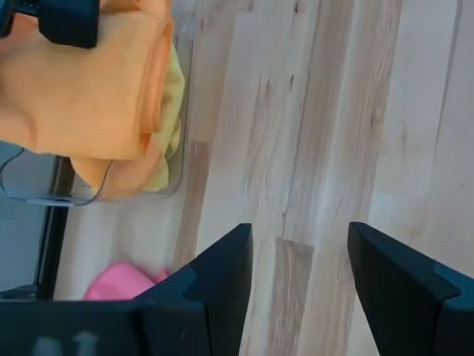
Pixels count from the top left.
### how much do we translate the arm in the plane perpendicular to the gripper's axis to target the orange towel near (62, 100)
A rough figure will do. Say it as you would aloud.
left: nineteen centimetres, then up: three centimetres

### How much more forward travel do the fingers need to be level with the orange towel near (62, 100)? A rough figure will do. Say it as you would aloud.
eighteen centimetres

